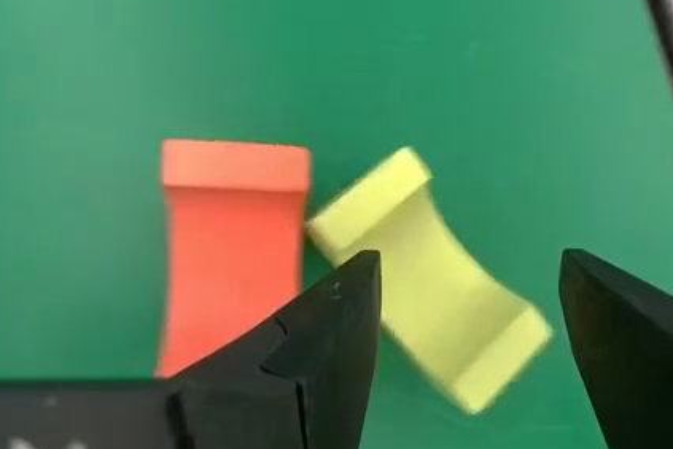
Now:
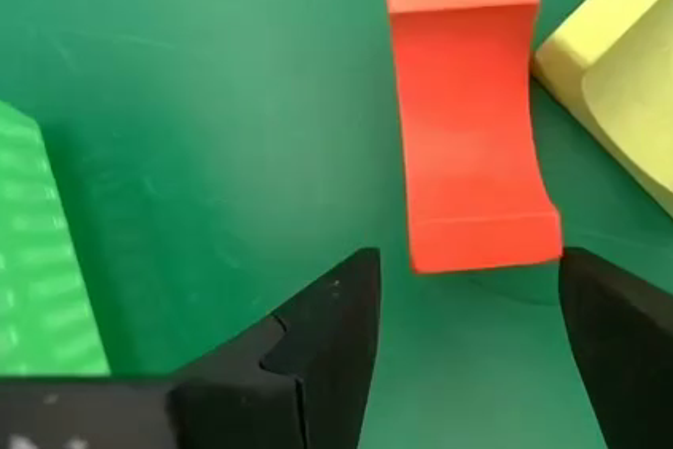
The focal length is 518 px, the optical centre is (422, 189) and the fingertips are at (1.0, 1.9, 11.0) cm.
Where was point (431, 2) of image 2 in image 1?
[208, 179]
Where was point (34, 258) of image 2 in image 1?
out of view
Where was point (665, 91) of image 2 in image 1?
[418, 269]
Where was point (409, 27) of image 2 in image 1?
[185, 199]
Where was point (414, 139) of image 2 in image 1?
[179, 298]
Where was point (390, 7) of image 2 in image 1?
[166, 178]
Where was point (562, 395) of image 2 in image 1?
out of view
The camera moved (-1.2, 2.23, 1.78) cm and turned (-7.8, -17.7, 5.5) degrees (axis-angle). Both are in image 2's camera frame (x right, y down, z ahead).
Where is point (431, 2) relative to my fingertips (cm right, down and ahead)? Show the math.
Same point in image 1: (208, 179)
Lens distortion: small
Without the rotation = (208, 179) rotated by (7.8, 17.7, -5.5) degrees = (375, 123)
Shift in y = 123 − 2 = 121 px
Pixels from centre = 123 − 189 = -66 px
Depth = (focal length × move down − pixels from centre × move ahead) ÷ shift = (518 × 2.23 − (-66) × 1.78) ÷ 121 = (1155.14 − (-117.48)) ÷ 121 = 1272.62 ÷ 121 = 10.5 cm
Right of the camera = (x − centre x) × depth ÷ focal length = (431 − 422) × 10.5 ÷ 518 = 0.2 cm
Down from the camera = (y − centre y) × depth ÷ focal length = (2 − 189) × 10.5 ÷ 518 = -3.8 cm
Offset = (right, down, depth) − fingertips = (0.2, -3.8, 10.5) − (1.0, 1.9, 11.0) = (-0.8, -5.7, -0.5) cm
Would the fingertips close on that exact spot? no
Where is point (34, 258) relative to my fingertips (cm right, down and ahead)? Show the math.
Same point in image 1: out of view, so can't triangulate
Depth ≈ 11.0 cm
Right of the camera ≈ -8.4 cm
Down from the camera ≈ 1.5 cm
Offset = (right, down, depth) − fingertips = (-8.4, 1.5, 11.0) − (1.0, 1.9, 11.0) = (-9.4, -0.4, 0.0) cm
Would the fingertips close on that exact spot? no
